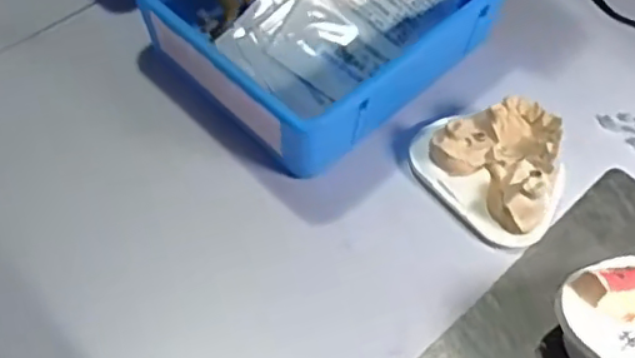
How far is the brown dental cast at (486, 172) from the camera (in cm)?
37.4
